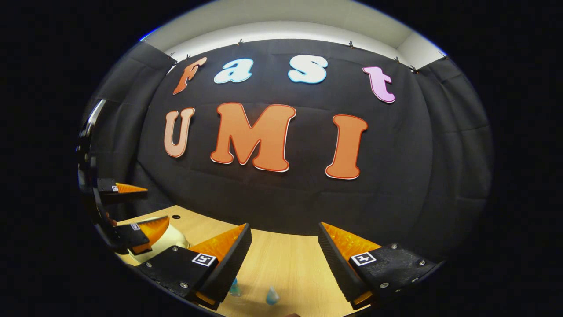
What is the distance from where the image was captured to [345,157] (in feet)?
1.681

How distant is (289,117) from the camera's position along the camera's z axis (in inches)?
20.38

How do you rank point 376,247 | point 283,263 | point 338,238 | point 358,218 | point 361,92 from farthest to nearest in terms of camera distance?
point 358,218, point 361,92, point 283,263, point 338,238, point 376,247

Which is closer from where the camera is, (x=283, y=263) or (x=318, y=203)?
(x=283, y=263)

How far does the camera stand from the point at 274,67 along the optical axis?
519 millimetres

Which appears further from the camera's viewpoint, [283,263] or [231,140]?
[231,140]

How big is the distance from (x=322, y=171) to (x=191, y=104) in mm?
735

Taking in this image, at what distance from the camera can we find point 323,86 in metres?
0.499

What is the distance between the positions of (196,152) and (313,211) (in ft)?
2.001

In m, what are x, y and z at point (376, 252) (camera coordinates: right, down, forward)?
(0.062, 0.068, 0.059)

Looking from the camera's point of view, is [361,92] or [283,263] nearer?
[283,263]

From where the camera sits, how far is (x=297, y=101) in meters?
0.515

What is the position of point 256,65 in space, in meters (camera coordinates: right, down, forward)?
(-0.134, -0.534, 0.529)

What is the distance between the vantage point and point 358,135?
500 mm

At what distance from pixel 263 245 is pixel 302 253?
17.3 cm

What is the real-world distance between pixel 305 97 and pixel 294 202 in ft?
1.602

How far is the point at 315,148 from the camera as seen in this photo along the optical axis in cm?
52.0

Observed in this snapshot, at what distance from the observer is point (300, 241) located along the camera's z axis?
22.29 inches

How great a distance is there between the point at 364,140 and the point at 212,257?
599mm

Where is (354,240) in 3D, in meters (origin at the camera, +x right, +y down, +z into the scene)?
(0.060, 0.075, 0.092)

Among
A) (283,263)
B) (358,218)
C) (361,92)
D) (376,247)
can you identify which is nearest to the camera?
(376,247)

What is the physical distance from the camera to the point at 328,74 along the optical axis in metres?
0.491

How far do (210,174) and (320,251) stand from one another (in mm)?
628
